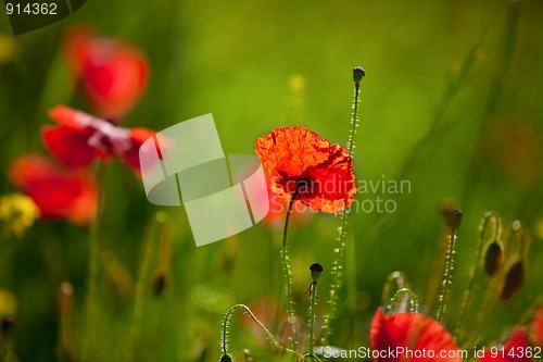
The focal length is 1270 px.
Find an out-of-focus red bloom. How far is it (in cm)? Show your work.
Pixel: (91, 138)
Edges: (42, 130), (139, 147)
Span in pixels = sqrt((139 - 42)**2 + (147 - 130)**2) = 98 px
Actual span ~ 6.5 cm
Distance = focal length * actual span / span in pixels = 1270 * 6.5 / 98 = 84.2 cm
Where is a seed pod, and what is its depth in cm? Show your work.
Pixel: (513, 279)
Edges: (503, 301), (520, 259)
Span in pixels = sqrt((520 - 503)**2 + (301 - 259)**2) = 45 px
Actual span ~ 2.7 cm
Distance = focal length * actual span / span in pixels = 1270 * 2.7 / 45 = 76.2 cm
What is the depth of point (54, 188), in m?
1.002
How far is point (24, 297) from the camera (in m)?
1.044
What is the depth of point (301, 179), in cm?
68.0
